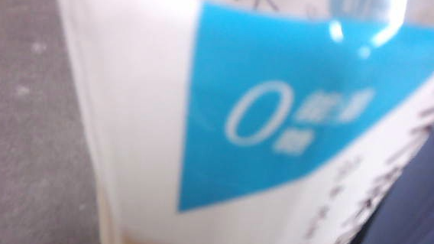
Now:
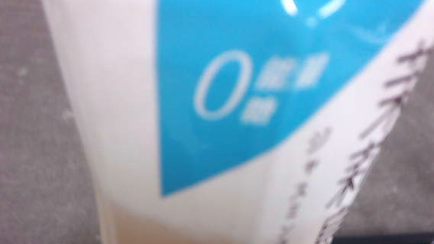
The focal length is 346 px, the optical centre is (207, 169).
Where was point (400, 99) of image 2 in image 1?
moved
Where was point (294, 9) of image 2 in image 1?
moved
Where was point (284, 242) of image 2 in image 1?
moved
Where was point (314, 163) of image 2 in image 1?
moved
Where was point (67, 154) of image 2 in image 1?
[31, 130]
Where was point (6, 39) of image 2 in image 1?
out of view
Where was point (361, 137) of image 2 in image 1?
moved
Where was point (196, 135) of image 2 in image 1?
moved
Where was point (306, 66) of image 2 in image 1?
moved
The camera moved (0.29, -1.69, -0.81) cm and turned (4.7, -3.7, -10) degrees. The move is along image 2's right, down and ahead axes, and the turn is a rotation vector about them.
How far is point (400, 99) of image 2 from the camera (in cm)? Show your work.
Same point in image 1: it moved, so can't triangulate
Depth ≈ 5.4 cm
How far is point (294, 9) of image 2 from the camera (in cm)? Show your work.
Same point in image 1: it moved, so can't triangulate
Depth ≈ 4.3 cm
